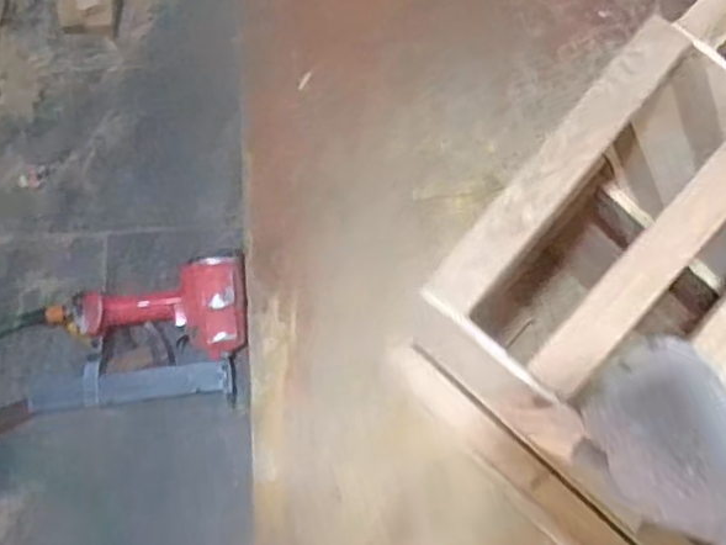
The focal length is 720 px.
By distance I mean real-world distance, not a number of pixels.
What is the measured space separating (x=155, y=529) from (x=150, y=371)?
0.25 meters

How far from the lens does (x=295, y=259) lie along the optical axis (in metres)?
1.15

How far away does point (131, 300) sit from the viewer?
1108 millimetres

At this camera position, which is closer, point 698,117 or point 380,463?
point 698,117

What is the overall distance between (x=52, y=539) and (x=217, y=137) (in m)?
0.69

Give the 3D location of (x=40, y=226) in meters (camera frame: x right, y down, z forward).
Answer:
(-0.543, -0.078, 1.205)

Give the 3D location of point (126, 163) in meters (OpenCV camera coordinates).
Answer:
(-0.404, -0.186, 1.225)

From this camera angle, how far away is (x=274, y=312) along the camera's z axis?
3.724 feet

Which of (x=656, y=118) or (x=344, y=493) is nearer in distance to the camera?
(x=656, y=118)

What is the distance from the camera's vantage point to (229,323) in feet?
3.60

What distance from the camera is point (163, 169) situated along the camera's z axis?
1218 millimetres

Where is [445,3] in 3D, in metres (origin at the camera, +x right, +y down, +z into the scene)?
(0.146, -0.476, 1.269)

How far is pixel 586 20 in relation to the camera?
49.08 inches

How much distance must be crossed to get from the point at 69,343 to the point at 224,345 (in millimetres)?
272

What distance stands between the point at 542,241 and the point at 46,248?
0.95m

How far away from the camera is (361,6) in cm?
129.4

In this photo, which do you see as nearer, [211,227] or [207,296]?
[207,296]

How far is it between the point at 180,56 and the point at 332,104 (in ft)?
0.94

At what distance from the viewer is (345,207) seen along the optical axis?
3.810 feet

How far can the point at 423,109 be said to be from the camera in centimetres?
119.9

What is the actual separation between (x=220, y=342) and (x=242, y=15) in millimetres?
591

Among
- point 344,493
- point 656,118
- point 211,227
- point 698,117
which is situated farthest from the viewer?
point 211,227

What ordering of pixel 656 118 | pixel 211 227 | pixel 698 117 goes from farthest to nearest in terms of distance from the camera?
pixel 211 227, pixel 656 118, pixel 698 117
